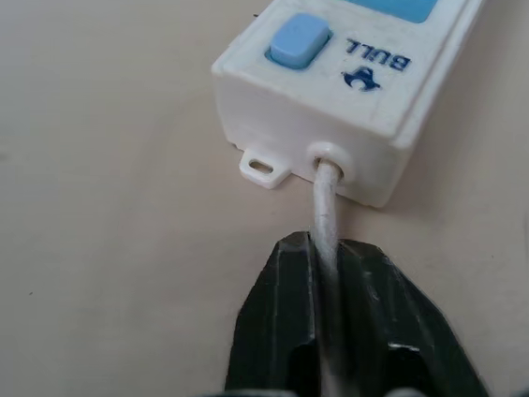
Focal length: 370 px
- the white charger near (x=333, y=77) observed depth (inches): 4.2
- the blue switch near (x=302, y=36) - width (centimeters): 1.4
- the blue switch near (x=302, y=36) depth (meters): 0.110
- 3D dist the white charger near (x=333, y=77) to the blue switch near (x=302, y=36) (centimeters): 1.6
